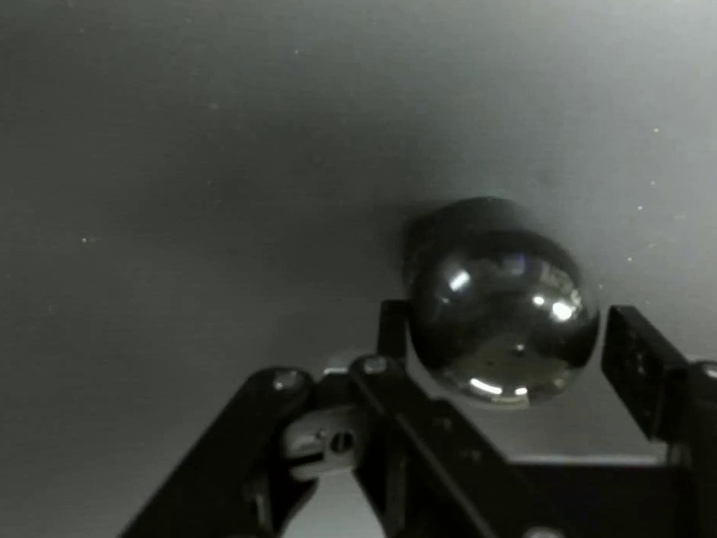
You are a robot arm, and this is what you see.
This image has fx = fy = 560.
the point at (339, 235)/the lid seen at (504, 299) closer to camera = The lid seen at (504, 299).
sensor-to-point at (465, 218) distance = 163 mm.
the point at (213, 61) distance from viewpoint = 166 mm.
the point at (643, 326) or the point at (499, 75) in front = The point at (643, 326).
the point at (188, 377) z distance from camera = 203 mm.
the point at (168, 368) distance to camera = 202 mm.
